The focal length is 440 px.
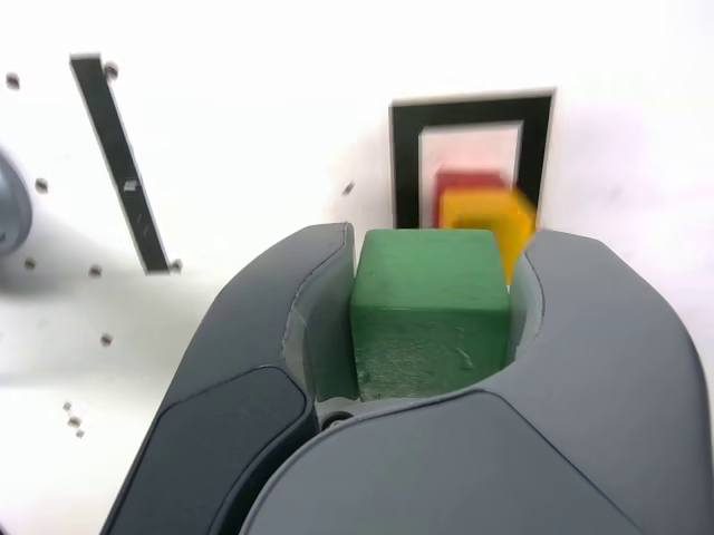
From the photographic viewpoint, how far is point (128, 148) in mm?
285

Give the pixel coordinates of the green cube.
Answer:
(430, 318)

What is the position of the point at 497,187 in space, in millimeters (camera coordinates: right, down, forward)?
(88, -49, 268)

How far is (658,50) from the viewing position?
24.5cm

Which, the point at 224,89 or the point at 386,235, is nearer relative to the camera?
the point at 386,235

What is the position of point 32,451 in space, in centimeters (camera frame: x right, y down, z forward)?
(-32.8, 18.8, 44.1)

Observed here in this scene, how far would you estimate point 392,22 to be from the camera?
244 millimetres

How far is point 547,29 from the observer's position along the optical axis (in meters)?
0.242

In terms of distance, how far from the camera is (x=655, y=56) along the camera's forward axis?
0.808ft

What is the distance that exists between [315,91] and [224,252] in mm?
131

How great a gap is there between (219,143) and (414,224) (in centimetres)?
14.0

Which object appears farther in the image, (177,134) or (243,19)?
(177,134)

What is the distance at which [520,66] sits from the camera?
25.2 centimetres

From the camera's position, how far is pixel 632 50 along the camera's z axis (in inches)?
9.65

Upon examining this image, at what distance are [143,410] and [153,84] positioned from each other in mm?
292

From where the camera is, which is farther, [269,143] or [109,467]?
[109,467]

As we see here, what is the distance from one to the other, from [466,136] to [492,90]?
0.097ft

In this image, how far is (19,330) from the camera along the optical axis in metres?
0.364
